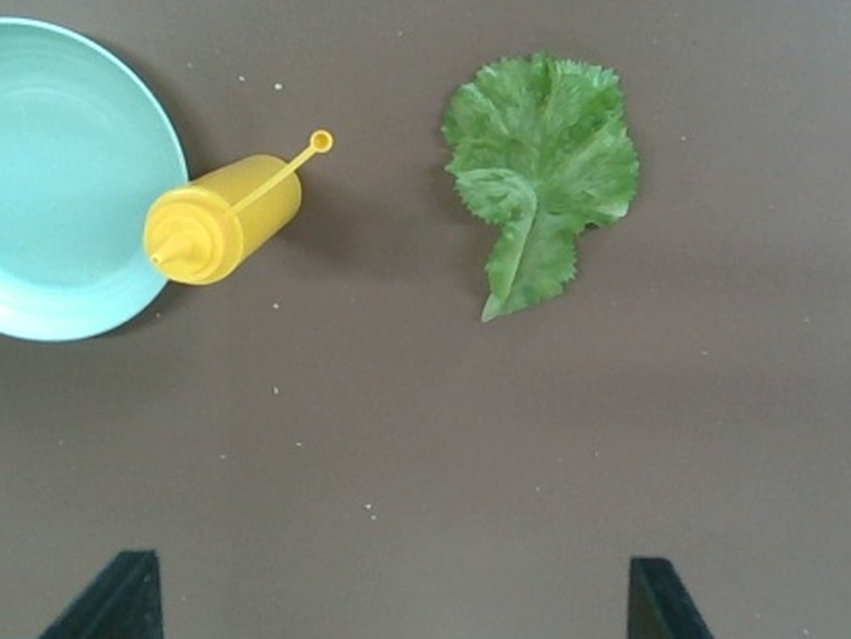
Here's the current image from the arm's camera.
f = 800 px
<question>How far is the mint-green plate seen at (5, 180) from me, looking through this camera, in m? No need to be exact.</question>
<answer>roughly 0.50 meters</answer>
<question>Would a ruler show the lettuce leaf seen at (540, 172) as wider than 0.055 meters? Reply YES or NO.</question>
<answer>YES</answer>
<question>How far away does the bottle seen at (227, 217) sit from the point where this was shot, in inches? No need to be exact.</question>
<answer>roughly 15 inches</answer>
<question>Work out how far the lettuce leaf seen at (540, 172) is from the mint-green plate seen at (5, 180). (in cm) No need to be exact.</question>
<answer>roughly 34 centimeters</answer>
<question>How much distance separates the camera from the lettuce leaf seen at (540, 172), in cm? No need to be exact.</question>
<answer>roughly 49 centimeters</answer>
